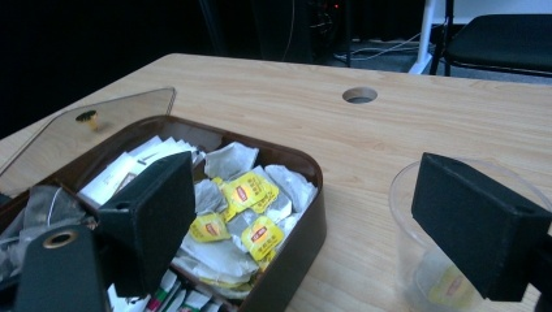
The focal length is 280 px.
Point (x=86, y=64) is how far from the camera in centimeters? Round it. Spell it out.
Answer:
One hundred four centimetres.
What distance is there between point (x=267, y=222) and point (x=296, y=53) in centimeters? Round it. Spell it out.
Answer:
One hundred fifty-nine centimetres.
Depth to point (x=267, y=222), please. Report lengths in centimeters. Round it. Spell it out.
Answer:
Twenty-two centimetres.
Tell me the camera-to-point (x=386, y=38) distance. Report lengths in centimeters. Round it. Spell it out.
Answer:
Two hundred two centimetres.
